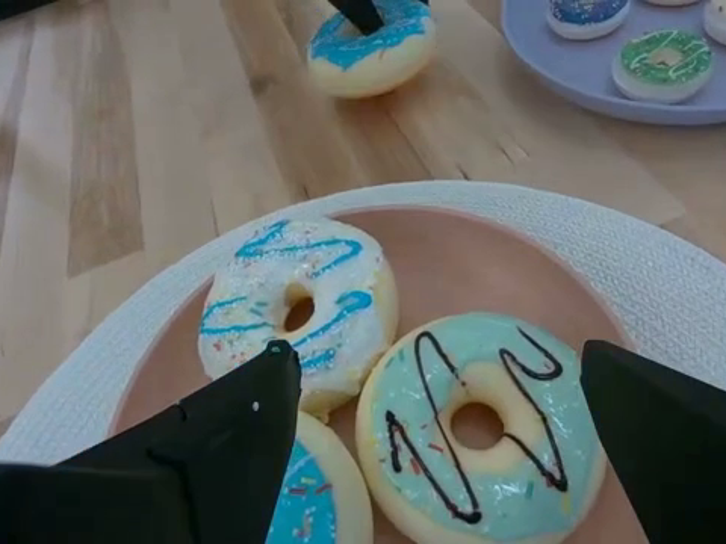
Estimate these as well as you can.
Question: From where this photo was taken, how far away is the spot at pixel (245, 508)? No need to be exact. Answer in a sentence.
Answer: In camera coordinates, the spot at pixel (245, 508) has a depth of 0.08 meters.

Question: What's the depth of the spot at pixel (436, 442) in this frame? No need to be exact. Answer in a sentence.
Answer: Seen from the camera, the spot at pixel (436, 442) lies at a depth of 0.16 meters.

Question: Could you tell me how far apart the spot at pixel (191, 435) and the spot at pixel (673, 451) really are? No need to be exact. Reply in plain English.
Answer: Straight-line distance, the spot at pixel (191, 435) to the spot at pixel (673, 451): 0.07 meters.

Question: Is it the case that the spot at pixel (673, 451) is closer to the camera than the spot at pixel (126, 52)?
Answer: yes

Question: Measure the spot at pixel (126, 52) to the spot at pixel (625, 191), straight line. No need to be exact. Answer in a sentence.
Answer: The distance from the spot at pixel (126, 52) to the spot at pixel (625, 191) is 0.42 meters.

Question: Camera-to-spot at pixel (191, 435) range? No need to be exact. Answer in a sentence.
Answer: The spot at pixel (191, 435) has a depth from the camera of 0.07 meters.

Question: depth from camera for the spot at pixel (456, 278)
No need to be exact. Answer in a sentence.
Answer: The depth of the spot at pixel (456, 278) is 0.22 meters.

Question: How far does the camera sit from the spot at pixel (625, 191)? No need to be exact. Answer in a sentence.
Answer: The picture puts the spot at pixel (625, 191) at a depth of 0.24 meters.

